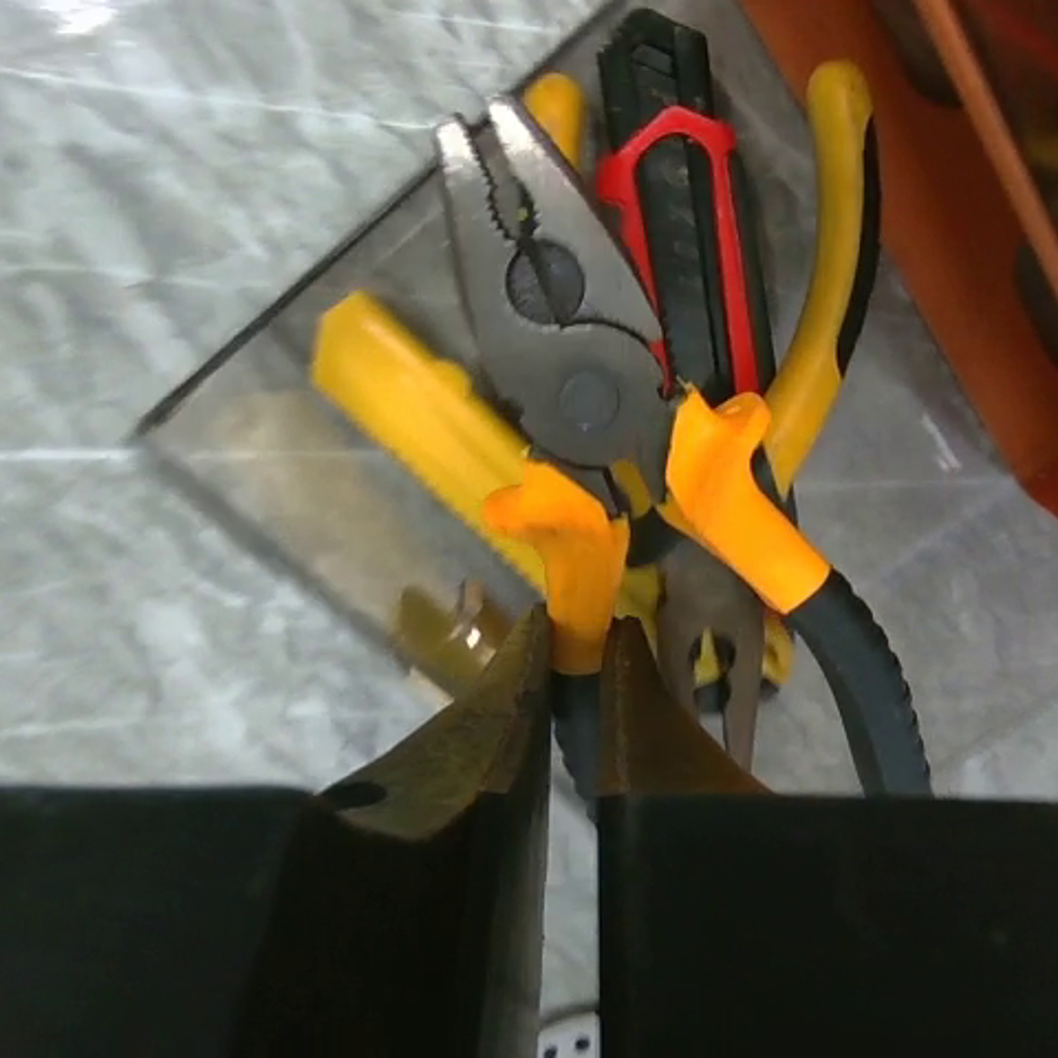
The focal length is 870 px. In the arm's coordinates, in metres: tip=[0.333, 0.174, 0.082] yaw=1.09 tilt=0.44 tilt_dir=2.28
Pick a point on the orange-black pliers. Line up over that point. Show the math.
Orange-black pliers: pixel (591, 408)
Spot straight below the gripper: (543, 471)
Error right in the image ≈ 0.002 m
Error up in the image ≈ 0.039 m
Image right, in the arm's axes = (cos(yaw), sin(yaw)) = (cos(1.09), sin(1.09)) = (0.462, 0.887)
Image up, in the arm's axes = (-sin(yaw), cos(yaw)) = (-0.887, 0.462)
Move = error right · image right + error up · image up = 0.002 · (0.462, 0.887) + 0.039 · (-0.887, 0.462) = (-0.034, 0.020) m
Goal = tip + move = (0.333, 0.174) + (-0.034, 0.020) = (0.299, 0.194) m
Length of the move = √((-0.034)² + 0.020²) = 0.039 m
Already lined up (within 0.02 m)? 0.039 ≥ 0.02, so no
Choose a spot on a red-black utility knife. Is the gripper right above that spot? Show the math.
Red-black utility knife: pixel (684, 199)
Spot straight below the gripper: (543, 471)
Error right in the image ≈ 0.025 m
Error up in the image ≈ 0.065 m
Image right, in the arm's axes = (cos(yaw), sin(yaw)) = (cos(1.09), sin(1.09)) = (0.462, 0.887)
Image up, in the arm's axes = (-sin(yaw), cos(yaw)) = (-0.887, 0.462)
Move = error right · image right + error up · image up = 0.025 · (0.462, 0.887) + 0.065 · (-0.887, 0.462) = (-0.046, 0.052) m
Goal = tip + move = (0.333, 0.174) + (-0.046, 0.052) = (0.287, 0.226) m
Length of the move = √((-0.046)² + 0.052²) = 0.069 m
Lined up (within 0.02 m)? 0.069 ≥ 0.02, so no
